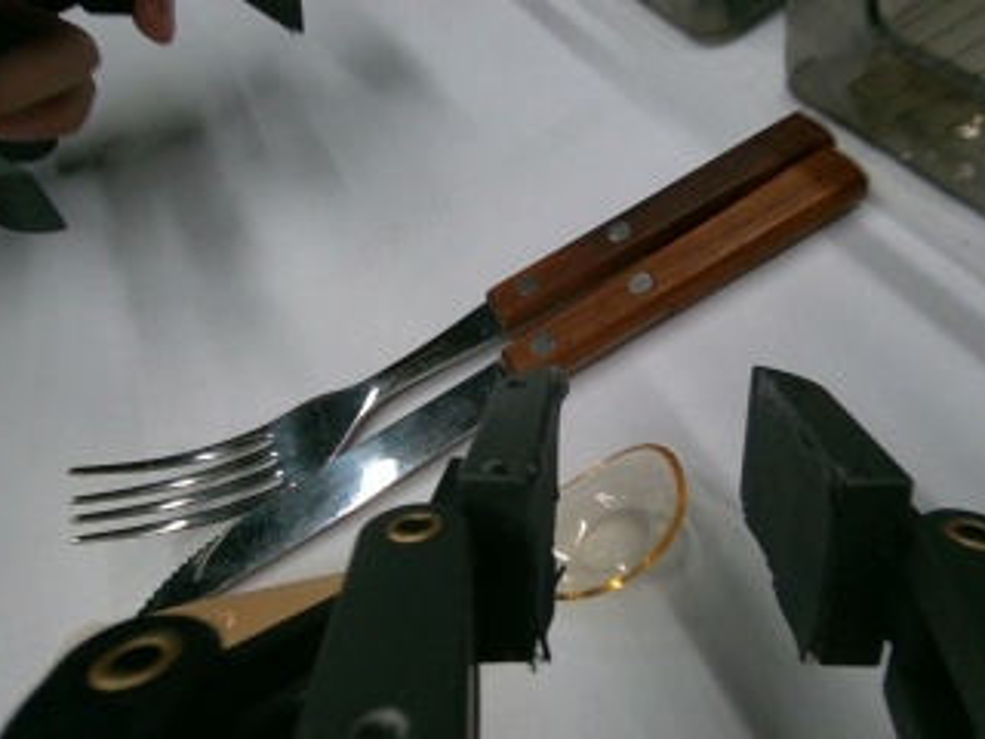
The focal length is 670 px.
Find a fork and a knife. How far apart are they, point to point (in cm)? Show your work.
Fork: at (241, 469), depth ≈ 16.6 cm
Knife: at (811, 192), depth ≈ 15.9 cm
Offset in the image plane ≈ 15.5 cm
Depth offset = 16.6 − 15.9 = 0.7 cm
Total distance = √(offset in the image plane² + depth offset²) = √(15.5² + 0.7²) = 15.5 cm
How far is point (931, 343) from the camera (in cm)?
14.3
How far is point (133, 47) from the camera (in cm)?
32.8
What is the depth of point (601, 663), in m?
0.124
